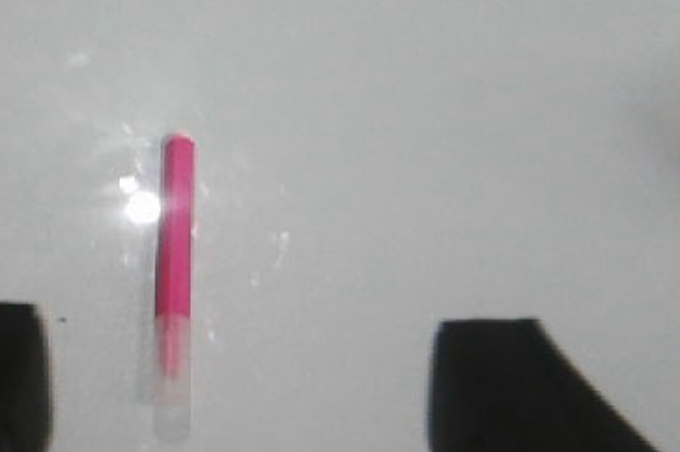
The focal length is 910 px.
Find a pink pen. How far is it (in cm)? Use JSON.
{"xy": [174, 266], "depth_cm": 39.9}
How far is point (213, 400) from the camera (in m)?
0.38
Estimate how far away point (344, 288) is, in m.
0.41
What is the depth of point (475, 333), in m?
0.11
